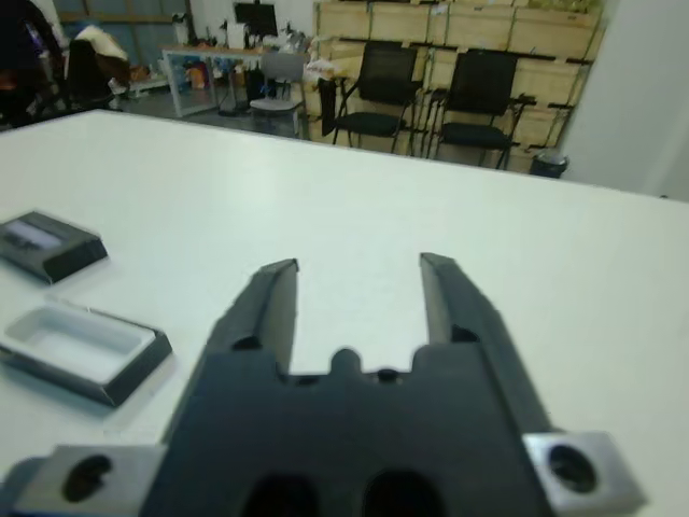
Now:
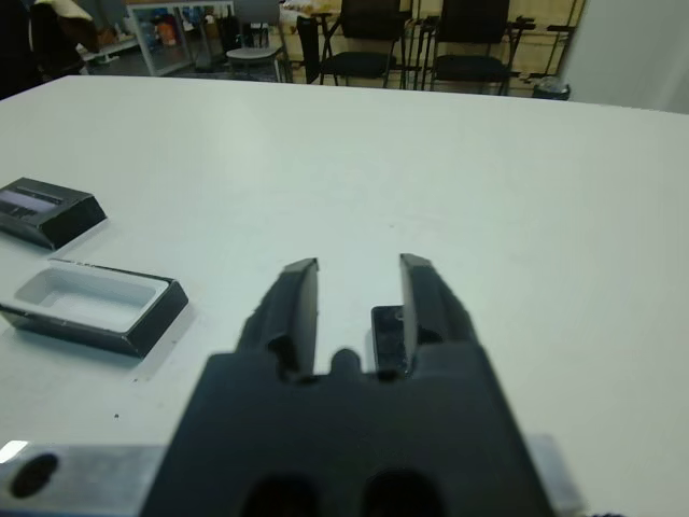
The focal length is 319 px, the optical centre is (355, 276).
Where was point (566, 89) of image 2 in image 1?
[564, 161]
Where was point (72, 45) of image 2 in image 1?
[105, 80]
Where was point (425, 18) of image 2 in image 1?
[435, 89]
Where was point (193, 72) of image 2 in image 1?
[217, 115]
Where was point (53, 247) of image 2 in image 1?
[51, 281]
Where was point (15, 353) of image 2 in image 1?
out of view
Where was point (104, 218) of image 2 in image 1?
[105, 256]
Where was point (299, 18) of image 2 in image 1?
[320, 79]
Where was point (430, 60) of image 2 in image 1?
[437, 126]
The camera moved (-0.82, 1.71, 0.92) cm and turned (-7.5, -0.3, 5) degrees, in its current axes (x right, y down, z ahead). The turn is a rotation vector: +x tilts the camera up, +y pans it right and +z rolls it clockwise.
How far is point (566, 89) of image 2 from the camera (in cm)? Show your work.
Match in image 1: (564, 161)
Lens distortion: small
With the camera's turn undone = (564, 161) rotated by (7.5, 0.3, -5) degrees = (566, 91)
Parallax in y = 91 - 89 = 2 px, too small to triangulate
Estimated depth ≈ 218.1 cm
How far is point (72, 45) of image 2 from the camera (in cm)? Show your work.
Match in image 1: (105, 80)
Lens distortion: too large to triangulate
Estimated depth ≈ 187.8 cm
